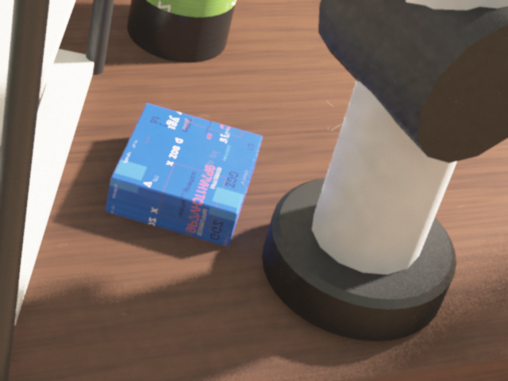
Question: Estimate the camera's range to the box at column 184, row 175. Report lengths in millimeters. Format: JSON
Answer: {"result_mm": 736}

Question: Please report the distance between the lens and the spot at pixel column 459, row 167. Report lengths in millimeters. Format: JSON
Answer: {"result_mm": 848}

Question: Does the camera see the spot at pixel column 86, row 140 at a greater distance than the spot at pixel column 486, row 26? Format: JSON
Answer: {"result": true}

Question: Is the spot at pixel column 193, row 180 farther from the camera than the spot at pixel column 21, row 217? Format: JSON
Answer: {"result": true}

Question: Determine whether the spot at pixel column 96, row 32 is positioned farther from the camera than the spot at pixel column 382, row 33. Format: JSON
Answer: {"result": true}

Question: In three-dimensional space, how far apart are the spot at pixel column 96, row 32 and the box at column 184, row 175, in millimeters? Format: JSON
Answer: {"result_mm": 146}

